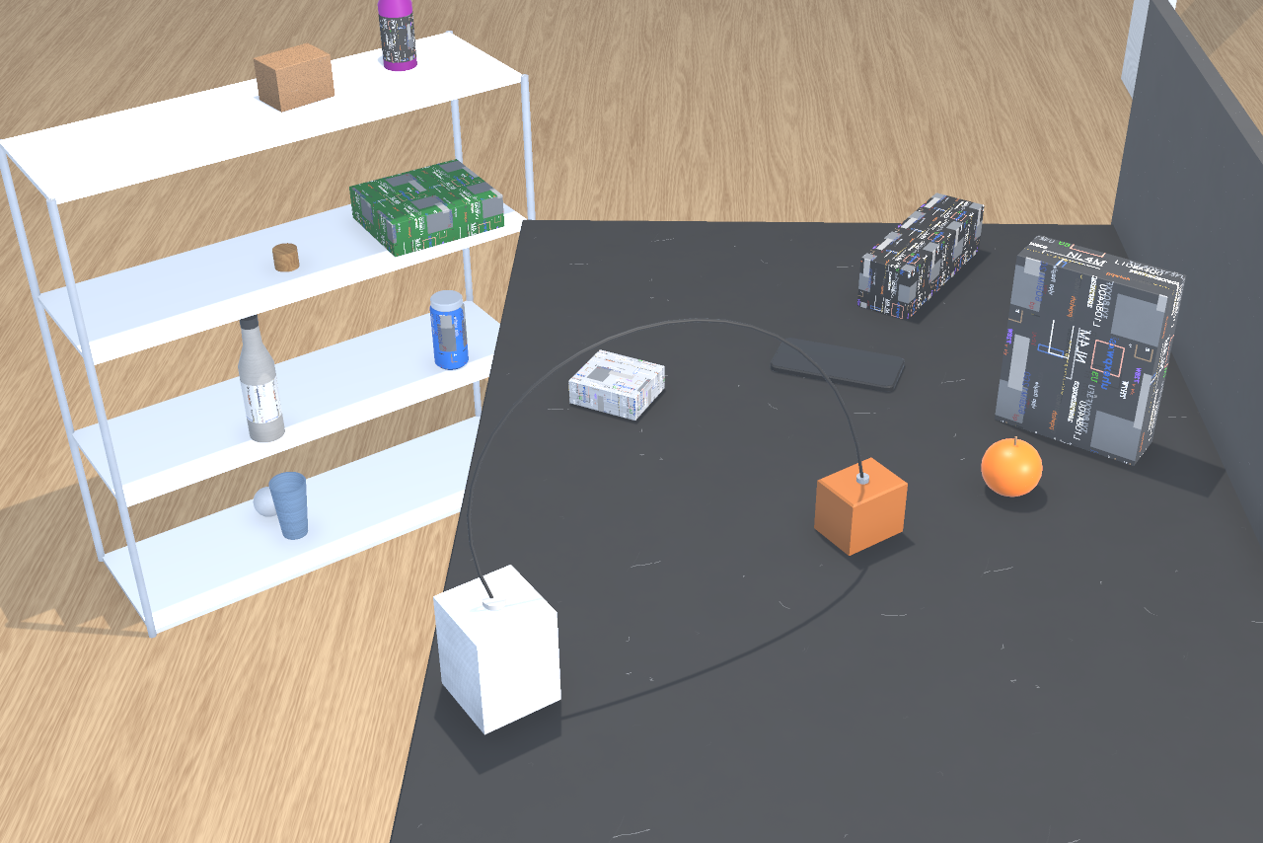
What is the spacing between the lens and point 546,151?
4.375m

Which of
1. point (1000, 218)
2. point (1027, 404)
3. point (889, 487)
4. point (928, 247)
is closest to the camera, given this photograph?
point (889, 487)

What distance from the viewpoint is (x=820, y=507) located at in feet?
5.285

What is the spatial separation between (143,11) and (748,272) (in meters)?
3.886

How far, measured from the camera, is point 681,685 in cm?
144.7

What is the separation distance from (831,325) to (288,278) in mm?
1061

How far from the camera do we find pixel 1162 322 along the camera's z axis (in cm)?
162.0

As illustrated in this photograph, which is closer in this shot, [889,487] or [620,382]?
[889,487]

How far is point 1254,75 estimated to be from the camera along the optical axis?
4769mm

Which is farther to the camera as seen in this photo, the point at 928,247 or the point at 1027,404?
the point at 928,247

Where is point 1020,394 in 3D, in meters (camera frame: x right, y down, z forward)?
(0.427, -0.030, 1.760)

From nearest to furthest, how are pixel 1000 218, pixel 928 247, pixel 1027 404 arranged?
pixel 1027 404 → pixel 928 247 → pixel 1000 218

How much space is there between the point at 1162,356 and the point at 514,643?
2.508 ft

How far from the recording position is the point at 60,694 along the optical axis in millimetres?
2626

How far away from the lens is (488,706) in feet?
4.531

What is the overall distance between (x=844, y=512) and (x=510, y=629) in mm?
392

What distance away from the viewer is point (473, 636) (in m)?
1.347

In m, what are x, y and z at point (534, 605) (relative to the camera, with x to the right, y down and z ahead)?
(-0.083, 0.158, 1.379)

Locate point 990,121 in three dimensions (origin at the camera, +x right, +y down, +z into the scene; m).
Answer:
(1.007, -0.841, 4.508)

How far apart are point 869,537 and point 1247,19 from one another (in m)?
4.210

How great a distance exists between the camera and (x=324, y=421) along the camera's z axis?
109.48 inches

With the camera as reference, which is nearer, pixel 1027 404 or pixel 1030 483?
pixel 1030 483

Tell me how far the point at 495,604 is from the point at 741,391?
57.0cm
